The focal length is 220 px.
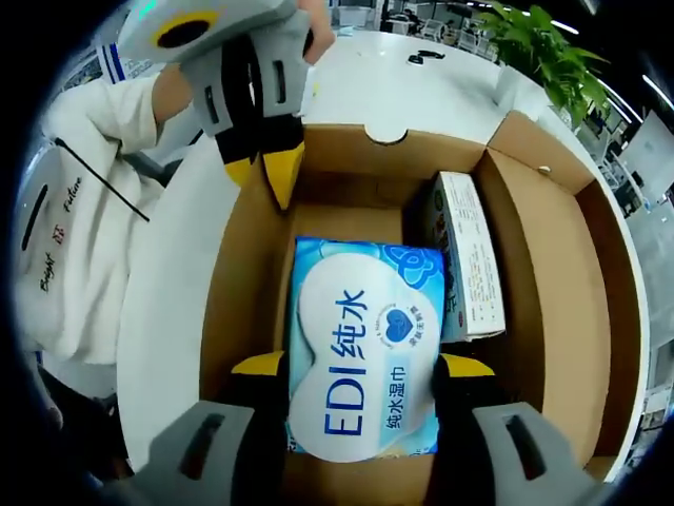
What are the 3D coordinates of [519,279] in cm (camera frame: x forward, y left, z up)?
(9.8, -9.1, -1.2)

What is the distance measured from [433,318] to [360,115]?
30.2 cm

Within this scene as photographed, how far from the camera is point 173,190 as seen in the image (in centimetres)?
21.7

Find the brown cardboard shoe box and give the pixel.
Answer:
(548, 264)

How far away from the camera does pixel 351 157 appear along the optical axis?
14.7 cm

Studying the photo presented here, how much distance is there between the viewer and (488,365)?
10.9cm

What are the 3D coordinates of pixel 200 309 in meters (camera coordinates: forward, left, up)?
(0.161, 0.139, -0.047)

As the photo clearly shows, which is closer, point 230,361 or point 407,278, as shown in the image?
point 230,361

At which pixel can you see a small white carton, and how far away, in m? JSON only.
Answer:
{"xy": [470, 259], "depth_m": 0.117}

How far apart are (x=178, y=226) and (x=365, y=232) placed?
21.3 cm

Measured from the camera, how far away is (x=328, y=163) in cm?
15.4

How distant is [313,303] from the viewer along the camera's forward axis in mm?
108

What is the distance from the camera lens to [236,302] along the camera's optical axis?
0.102 metres

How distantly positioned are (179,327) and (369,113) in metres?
0.367

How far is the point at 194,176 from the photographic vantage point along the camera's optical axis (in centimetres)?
22.6

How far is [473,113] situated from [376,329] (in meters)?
0.461

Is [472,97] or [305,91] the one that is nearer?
[305,91]

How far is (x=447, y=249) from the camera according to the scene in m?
0.135

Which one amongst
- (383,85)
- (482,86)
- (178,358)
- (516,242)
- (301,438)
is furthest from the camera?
(482,86)
